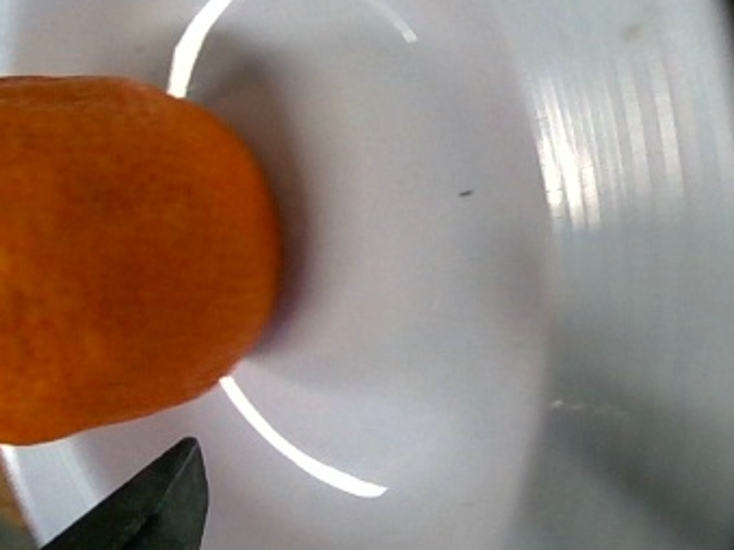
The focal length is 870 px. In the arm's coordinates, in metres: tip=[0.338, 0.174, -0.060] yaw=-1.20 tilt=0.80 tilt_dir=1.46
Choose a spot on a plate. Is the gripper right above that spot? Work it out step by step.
Plate: pixel (399, 89)
Where the gripper would land: (598, 434)
Gap right in the picture ~ -0.056 m
Gap up in the picture ~ 0.042 m
Picture right, in the arm's axes = (cos(yaw), sin(yaw)) = (cos(-1.20), sin(-1.20)) = (0.362, -0.932)
Picture up, in the arm's axes = (-sin(yaw), cos(yaw)) = (0.932, 0.362)
Move = gap right * picture right + gap up * picture up = -0.056 * (0.362, -0.932) + 0.042 * (0.932, 0.362) = (0.019, 0.067) m
Target = tip + move = (0.338, 0.174) + (0.019, 0.067) = (0.357, 0.241) m
Distance to move = sqrt(0.019**2 + 0.067**2) = 0.070 m
Lined up (within 0.02 m)? 0.070 >= 0.02, so no
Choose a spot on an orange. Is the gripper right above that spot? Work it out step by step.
Orange: pixel (63, 237)
Where the gripper would land: (598, 434)
Gap right in the picture ~ -0.086 m
Gap up in the picture ~ 0.018 m
Picture right, in the arm's axes = (cos(yaw), sin(yaw)) = (cos(-1.20), sin(-1.20)) = (0.362, -0.932)
Picture up, in the arm's axes = (-sin(yaw), cos(yaw)) = (0.932, 0.362)
Move = gap right * picture right + gap up * picture up = -0.086 * (0.362, -0.932) + 0.018 * (0.932, 0.362) = (-0.014, 0.087) m
Target = tip + move = (0.338, 0.174) + (-0.014, 0.087) = (0.324, 0.261) m
Distance to move = sqrt((-0.014)**2 + 0.087**2) = 0.088 m
Lined up (within 0.02 m)? 0.088 >= 0.02, so no
